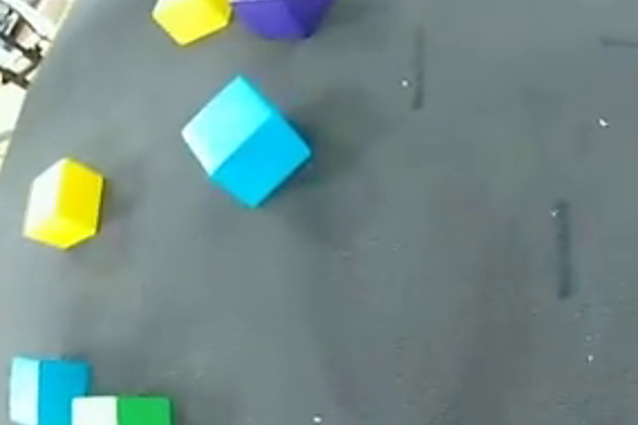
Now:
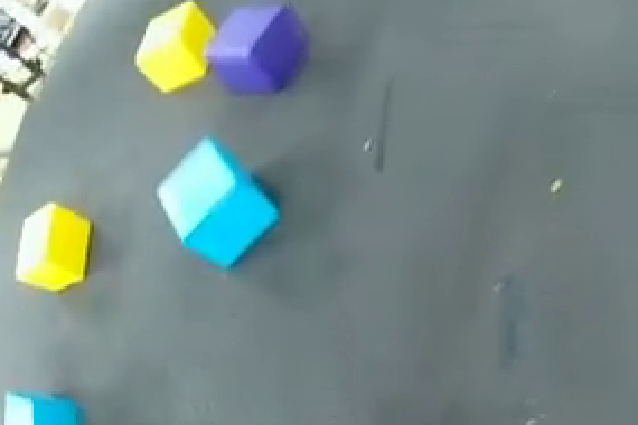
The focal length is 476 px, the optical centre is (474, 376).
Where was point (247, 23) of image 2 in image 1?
out of view
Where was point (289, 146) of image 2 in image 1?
[320, 88]
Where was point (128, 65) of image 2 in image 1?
[144, 22]
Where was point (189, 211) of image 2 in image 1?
[217, 148]
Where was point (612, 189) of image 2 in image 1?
out of view
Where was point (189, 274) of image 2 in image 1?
[210, 218]
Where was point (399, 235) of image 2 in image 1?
[441, 171]
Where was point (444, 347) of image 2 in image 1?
[492, 283]
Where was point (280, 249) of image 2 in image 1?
[313, 187]
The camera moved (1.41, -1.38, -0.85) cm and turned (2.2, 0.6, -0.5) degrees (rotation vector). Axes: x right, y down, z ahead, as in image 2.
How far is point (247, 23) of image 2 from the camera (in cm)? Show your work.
Match in image 1: out of view, so can't triangulate
Depth by eye ≈ 14.3 cm
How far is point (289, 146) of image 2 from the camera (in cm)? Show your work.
Match in image 1: (320, 88)
Lens distortion: too large to triangulate
Depth by eye ≈ 16.7 cm
